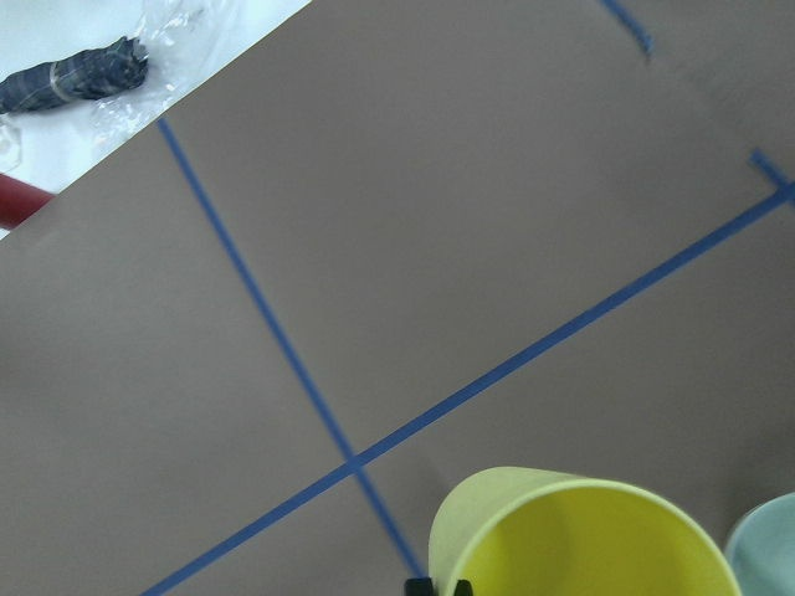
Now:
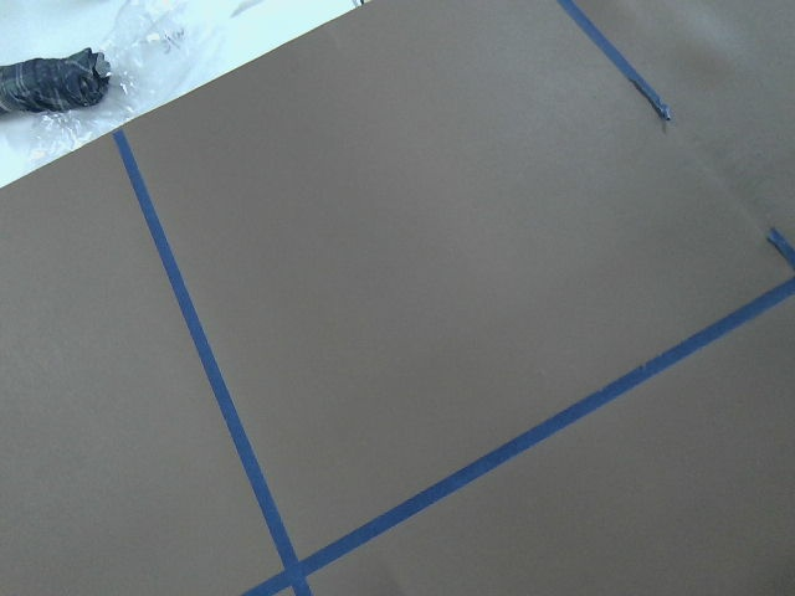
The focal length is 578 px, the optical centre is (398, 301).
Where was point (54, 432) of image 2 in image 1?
[157, 376]
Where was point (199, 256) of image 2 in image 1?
[247, 222]
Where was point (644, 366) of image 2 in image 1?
[629, 283]
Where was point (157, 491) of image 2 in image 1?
[241, 414]
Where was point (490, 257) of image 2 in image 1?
[492, 199]
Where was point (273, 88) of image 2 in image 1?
[291, 61]
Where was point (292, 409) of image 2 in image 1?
[337, 343]
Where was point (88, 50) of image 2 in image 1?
[125, 38]
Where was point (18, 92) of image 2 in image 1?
[73, 85]
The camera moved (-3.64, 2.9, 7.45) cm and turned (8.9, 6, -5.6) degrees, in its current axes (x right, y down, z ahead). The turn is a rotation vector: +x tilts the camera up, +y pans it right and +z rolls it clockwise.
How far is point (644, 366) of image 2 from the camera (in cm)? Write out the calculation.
Same point in image 1: (629, 283)
Lens distortion: small
Without the rotation = (629, 283) rotated by (-8.9, -6, 5.6) degrees = (560, 391)
Parallax in x = 560 - 644 = -84 px
Pixels from centre = 560 - 398 = 162 px
Depth = (focal length * move right - pixels from centre * move ahead) / parallax = (578 * (-3.64) - 162 * 7.45) / (-84) = (-2103.92 - 1206.9) / (-84) = -3310.82 / (-84) = 39.4 cm
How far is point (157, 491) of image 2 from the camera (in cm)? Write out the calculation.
Same point in image 1: (241, 414)
Lens distortion: small
Without the rotation = (241, 414) rotated by (-8.9, -6, 5.6) degrees = (150, 496)
Parallax in x = 150 - 157 = -7 px, too small to triangulate
Estimated depth ~ 39.7 cm
